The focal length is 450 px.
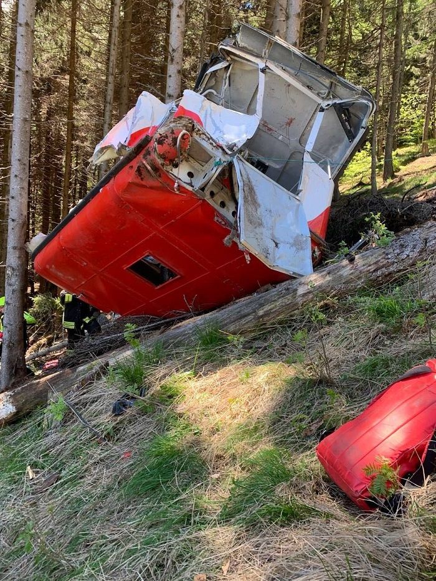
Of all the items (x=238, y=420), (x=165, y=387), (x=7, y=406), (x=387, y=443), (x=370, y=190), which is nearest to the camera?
(x=387, y=443)

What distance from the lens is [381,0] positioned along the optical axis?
13.8 m

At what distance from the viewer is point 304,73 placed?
7.08 meters

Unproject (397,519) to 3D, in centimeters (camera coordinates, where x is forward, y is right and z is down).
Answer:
(217, 85, 109)

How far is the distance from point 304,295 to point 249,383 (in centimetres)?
125

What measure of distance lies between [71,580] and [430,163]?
1789 centimetres

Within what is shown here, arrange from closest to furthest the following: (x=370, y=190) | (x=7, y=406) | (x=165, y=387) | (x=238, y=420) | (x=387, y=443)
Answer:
(x=387, y=443)
(x=238, y=420)
(x=165, y=387)
(x=7, y=406)
(x=370, y=190)

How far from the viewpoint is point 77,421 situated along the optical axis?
4203mm

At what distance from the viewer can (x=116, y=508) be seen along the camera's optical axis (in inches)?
120

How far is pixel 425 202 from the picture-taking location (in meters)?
7.36

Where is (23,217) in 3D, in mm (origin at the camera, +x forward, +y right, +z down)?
(6840, -2929, -1106)

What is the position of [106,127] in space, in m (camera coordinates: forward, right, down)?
(11.28, -2.76, -4.05)

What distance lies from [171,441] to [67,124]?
12.0 m

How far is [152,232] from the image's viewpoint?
201 inches

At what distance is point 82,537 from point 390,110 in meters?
17.2

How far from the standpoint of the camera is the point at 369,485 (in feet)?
7.35

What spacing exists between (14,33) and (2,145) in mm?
3369

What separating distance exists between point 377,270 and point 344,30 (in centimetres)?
1546

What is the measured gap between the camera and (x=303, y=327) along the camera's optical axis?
14.6 ft

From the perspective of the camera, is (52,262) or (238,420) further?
(52,262)

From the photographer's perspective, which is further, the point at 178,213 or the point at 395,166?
the point at 395,166

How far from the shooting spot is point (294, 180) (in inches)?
299

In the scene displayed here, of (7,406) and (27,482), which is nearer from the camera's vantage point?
(27,482)
